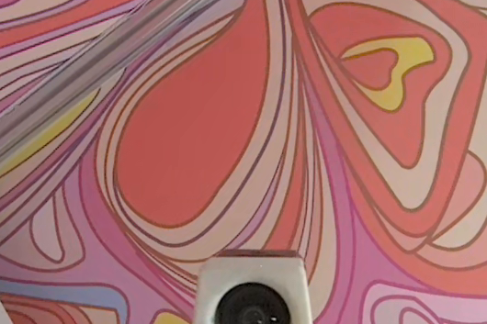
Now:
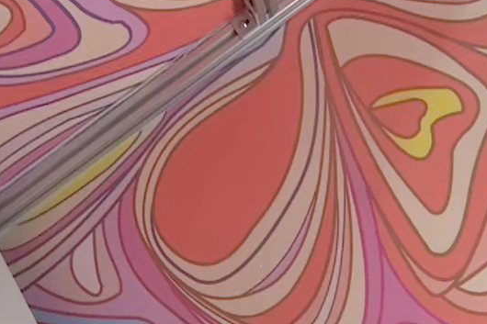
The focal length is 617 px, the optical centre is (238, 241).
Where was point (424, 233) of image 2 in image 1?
[396, 188]
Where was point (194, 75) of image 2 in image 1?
[154, 27]
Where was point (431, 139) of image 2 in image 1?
[402, 90]
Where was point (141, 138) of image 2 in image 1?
[101, 95]
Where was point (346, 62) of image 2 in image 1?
[314, 11]
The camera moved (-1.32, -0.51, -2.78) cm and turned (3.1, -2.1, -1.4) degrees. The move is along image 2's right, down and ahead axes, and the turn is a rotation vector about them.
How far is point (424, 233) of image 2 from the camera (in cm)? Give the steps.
Same point in image 1: (396, 188)
Lens distortion: small
Without the rotation = (396, 188) rotated by (-3.1, 2.1, 1.4) degrees = (421, 225)
Disparity in y = 225 - 233 = -8 px, too small to triangulate
Depth ≈ 74.7 cm
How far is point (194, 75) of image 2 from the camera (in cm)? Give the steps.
Same point in image 1: (154, 27)
Lens distortion: small, but non-square pixels can throw off triangulation
Depth ≈ 81.6 cm
